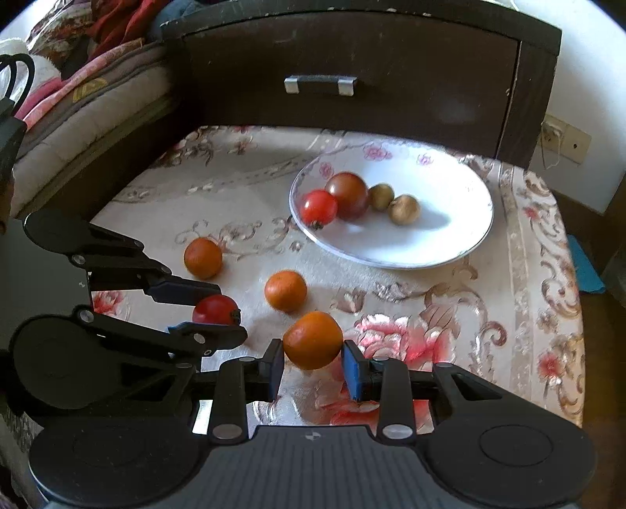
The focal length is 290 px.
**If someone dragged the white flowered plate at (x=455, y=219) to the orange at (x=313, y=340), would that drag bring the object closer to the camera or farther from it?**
closer

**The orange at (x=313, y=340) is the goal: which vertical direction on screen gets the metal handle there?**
down

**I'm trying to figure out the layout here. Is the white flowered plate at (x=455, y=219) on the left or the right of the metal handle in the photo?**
right

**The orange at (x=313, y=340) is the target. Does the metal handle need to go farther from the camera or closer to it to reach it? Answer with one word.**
closer

